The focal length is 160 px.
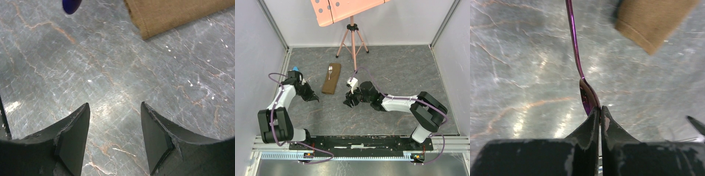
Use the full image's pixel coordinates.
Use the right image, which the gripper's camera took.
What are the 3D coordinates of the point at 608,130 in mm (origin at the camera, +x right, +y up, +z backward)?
(11, -23, -86)

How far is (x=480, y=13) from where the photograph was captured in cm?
12.6

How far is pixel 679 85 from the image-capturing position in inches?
13.00

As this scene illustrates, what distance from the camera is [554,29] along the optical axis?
0.154 metres

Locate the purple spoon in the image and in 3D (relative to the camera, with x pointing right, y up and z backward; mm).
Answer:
(587, 98), at (1, -10, -151)

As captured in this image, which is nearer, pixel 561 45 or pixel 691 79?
pixel 561 45

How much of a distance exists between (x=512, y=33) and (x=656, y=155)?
5.88 inches

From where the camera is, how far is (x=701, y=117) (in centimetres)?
57.4

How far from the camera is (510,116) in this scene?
0.650ft

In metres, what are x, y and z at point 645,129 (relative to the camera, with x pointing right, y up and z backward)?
(0.154, -0.108, -0.403)

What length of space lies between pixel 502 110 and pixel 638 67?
189 millimetres

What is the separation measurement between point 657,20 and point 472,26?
6.62 inches

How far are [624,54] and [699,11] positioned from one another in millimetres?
129

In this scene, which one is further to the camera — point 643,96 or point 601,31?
point 643,96

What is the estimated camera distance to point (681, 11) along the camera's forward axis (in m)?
0.169

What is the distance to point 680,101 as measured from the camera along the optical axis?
388mm

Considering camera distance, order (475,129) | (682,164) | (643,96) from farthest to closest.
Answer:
(643,96) > (475,129) > (682,164)

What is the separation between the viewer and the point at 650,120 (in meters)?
0.381
